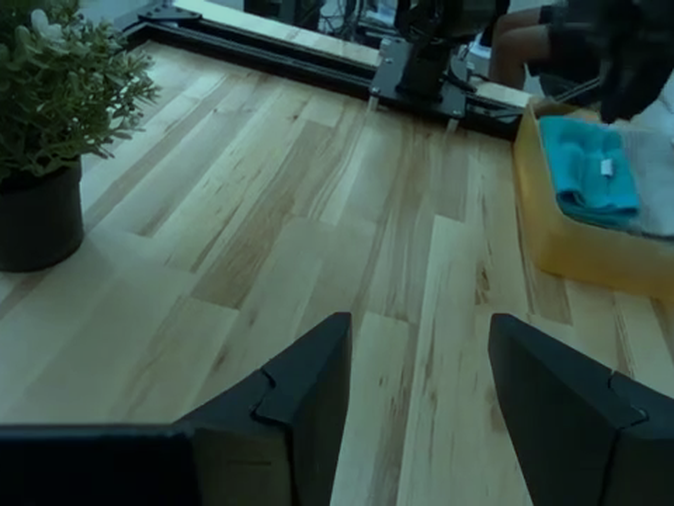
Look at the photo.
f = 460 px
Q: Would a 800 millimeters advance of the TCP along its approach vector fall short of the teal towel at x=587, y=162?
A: No.
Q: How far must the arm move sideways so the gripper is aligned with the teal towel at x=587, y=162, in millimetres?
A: The left-right offset of the teal towel at x=587, y=162 with respect to the end effector is 196 millimeters to the right.
